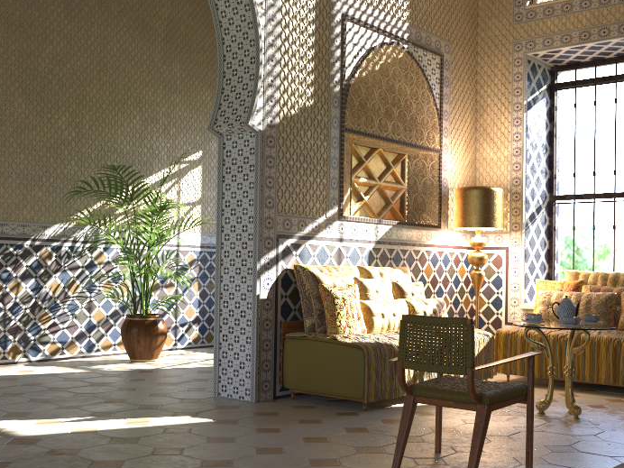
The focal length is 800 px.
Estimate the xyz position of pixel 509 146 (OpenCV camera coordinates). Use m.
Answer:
(3.13, -1.39, 12.61)

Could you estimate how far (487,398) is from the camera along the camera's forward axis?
227 inches

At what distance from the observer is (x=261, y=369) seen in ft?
30.1

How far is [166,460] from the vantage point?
20.8 ft

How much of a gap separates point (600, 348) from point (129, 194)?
818 centimetres

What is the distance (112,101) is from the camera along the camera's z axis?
13.8m

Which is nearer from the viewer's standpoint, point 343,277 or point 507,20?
point 343,277

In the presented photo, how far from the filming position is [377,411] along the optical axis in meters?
8.61

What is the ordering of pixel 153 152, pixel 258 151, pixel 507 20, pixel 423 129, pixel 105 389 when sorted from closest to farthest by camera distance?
pixel 258 151
pixel 105 389
pixel 423 129
pixel 507 20
pixel 153 152

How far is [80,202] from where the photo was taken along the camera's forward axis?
1327 cm

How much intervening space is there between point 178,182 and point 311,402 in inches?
269

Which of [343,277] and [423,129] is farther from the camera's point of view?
[423,129]

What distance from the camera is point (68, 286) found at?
13.1m

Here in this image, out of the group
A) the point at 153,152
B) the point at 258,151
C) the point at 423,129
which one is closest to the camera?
the point at 258,151

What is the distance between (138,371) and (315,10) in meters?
5.71

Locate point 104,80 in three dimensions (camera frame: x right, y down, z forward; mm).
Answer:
(-3496, -2578, 13662)

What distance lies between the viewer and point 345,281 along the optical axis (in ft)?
31.7

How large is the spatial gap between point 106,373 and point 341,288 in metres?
4.08

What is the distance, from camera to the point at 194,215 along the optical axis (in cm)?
1510

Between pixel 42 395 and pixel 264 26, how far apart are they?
16.5 feet

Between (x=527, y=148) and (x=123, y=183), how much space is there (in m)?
6.81

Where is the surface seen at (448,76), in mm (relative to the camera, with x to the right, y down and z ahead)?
(2120, -2444, 12381)

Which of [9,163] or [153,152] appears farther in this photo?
[153,152]
